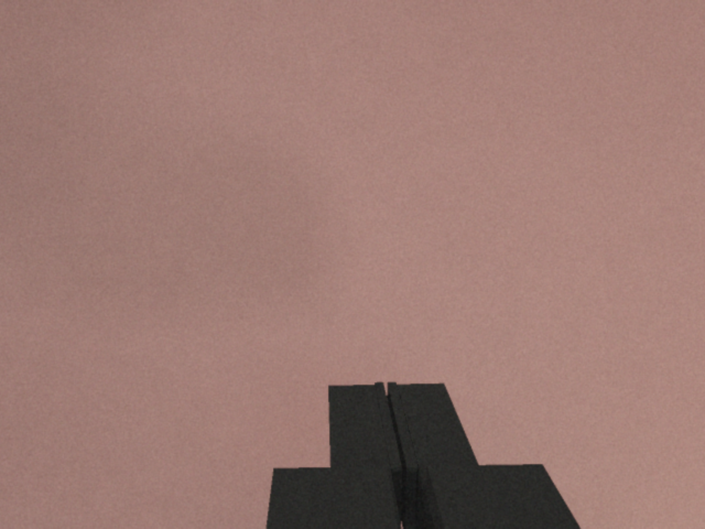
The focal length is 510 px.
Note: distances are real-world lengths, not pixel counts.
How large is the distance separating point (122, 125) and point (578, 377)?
215mm

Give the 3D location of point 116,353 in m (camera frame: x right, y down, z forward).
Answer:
(-0.094, 0.035, 0.194)

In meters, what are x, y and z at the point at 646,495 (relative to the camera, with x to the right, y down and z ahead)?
(0.112, 0.089, 0.206)

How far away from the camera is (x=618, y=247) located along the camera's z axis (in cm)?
22.2

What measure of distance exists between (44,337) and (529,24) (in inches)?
9.72

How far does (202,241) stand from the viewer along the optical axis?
0.672 ft

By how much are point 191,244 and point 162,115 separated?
0.191 feet

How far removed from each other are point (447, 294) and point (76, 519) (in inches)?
6.57

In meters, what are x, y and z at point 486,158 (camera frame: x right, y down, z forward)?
(0.057, -0.046, 0.223)

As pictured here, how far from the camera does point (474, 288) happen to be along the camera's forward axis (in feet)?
0.699

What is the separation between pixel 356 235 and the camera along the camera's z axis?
0.212 metres

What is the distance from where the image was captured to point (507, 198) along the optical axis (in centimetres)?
22.1

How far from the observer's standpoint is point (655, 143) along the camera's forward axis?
0.232 meters

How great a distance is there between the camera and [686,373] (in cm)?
21.6

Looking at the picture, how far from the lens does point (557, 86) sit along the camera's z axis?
23.2cm

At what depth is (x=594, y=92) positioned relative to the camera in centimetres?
23.3

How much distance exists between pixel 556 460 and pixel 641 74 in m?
0.170
